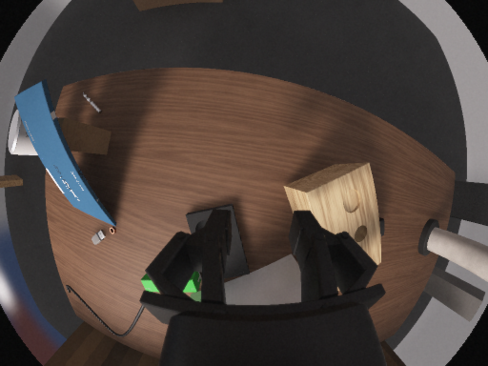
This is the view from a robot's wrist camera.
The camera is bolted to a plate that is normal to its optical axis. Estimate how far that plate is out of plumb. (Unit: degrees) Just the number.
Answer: 86
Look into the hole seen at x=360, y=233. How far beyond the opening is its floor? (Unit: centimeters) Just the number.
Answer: 1.0
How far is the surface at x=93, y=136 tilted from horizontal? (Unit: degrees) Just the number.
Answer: 90
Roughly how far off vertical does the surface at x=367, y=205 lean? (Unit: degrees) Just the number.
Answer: 90
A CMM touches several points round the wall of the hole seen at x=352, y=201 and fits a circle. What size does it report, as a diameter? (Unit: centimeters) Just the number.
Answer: 2.2
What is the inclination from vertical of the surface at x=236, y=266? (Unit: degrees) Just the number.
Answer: 90
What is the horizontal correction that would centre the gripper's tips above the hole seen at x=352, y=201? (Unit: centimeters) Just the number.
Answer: 8.9
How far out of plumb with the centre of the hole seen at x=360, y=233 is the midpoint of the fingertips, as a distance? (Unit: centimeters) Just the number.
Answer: 10.9
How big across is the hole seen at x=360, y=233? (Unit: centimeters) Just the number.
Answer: 1.8
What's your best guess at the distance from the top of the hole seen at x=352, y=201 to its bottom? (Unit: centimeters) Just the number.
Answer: 0.4
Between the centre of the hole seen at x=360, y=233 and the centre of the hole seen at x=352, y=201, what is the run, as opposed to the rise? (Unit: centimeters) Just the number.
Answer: 3.8
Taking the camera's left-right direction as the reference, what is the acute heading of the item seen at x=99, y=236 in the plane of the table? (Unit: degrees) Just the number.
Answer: 32
